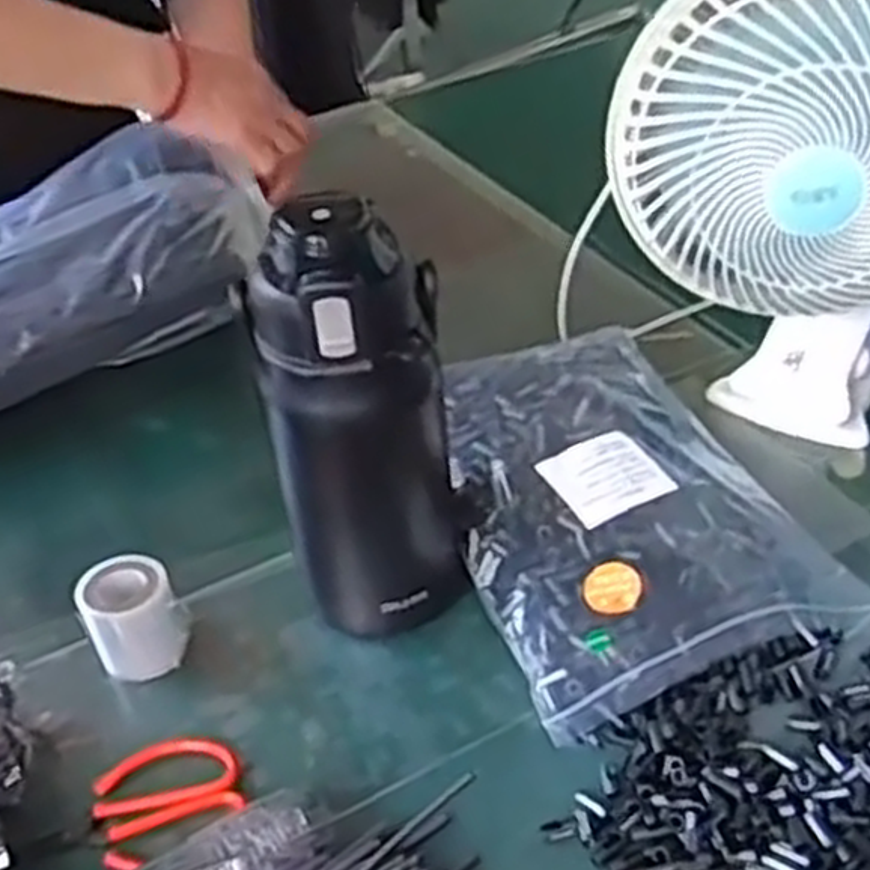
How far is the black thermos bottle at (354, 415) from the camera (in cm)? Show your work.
Edge pixels: (323, 194), (388, 636)
True span: about 23.2 cm
Span in the image = sqrt((388 - 323)^2 + (636 - 194)^2) = 447 px
Focal length: about 1120 px
Depth = focal length * true span / span in the image = 1120 * 23.2 / 447 = 58.1 cm
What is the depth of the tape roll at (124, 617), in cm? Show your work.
Edge pixels: (105, 559), (164, 676)
True span: about 7.3 cm
Span in the image = sqrt((164 - 105)^2 + (676 - 559)^2) = 131 px
Depth = focal length * true span / span in the image = 1120 * 7.3 / 131 = 62.4 cm
